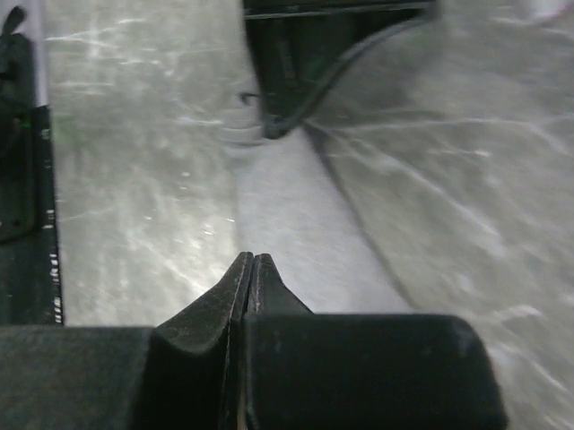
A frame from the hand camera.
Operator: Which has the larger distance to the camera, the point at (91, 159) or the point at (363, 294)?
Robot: the point at (91, 159)
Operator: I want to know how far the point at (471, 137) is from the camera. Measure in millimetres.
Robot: 263 mm
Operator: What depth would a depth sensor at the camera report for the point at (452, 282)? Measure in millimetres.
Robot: 245 mm
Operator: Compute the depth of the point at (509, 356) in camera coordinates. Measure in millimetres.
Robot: 230 mm
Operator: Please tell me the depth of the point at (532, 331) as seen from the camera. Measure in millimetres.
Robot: 231 mm
